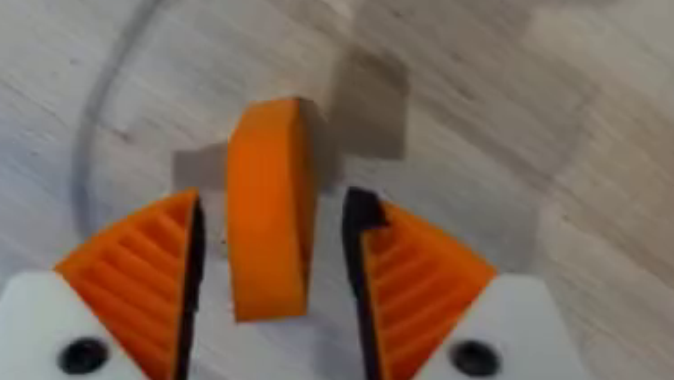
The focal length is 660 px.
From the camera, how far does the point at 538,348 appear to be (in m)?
0.148

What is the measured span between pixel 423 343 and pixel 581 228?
0.129 m

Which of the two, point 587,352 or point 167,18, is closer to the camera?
point 167,18

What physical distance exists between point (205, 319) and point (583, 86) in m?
0.172

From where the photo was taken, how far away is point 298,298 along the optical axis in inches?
7.40

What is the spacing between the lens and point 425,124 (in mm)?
243

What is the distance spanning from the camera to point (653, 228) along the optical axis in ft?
0.844

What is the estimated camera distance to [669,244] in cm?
26.0

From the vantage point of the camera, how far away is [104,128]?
24.4cm

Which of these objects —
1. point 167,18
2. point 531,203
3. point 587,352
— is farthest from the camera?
point 587,352

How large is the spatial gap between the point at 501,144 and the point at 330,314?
9.6 centimetres

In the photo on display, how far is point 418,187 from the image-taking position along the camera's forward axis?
0.252 metres

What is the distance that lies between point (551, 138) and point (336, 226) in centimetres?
8.4

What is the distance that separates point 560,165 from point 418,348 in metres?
0.125

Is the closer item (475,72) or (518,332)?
(518,332)

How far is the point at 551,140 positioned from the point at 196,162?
13.1 centimetres

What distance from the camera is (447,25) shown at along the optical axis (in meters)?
0.230

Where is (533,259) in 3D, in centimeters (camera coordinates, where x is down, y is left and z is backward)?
(2.7, -7.5, -26.3)

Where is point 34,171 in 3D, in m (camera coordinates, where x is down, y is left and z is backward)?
(-0.007, 0.120, -0.250)

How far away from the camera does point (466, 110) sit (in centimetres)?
24.1

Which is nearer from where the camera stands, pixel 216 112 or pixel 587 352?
pixel 216 112

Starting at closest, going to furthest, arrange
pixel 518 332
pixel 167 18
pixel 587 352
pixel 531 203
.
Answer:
1. pixel 518 332
2. pixel 167 18
3. pixel 531 203
4. pixel 587 352

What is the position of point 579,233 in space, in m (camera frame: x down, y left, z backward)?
(0.016, -0.091, -0.259)
